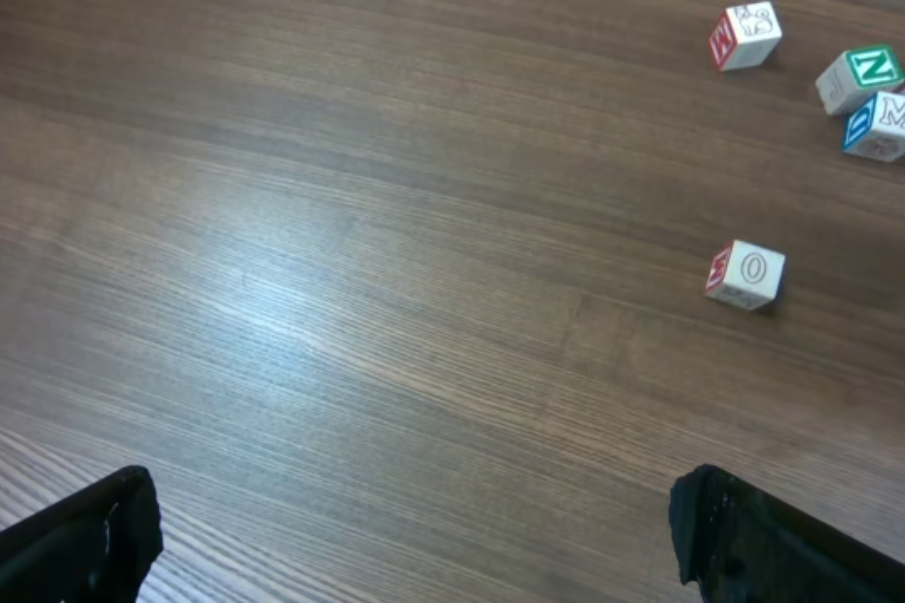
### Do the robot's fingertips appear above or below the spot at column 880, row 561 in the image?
The robot's fingertips appear above the spot at column 880, row 561 in the image.

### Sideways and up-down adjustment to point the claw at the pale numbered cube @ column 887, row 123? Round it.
Move the gripper 30 centimeters right and 2 centimeters up.

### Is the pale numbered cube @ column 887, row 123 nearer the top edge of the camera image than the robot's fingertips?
Yes.

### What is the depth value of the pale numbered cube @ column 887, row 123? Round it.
Roughly 35 centimeters from the viewpoint.

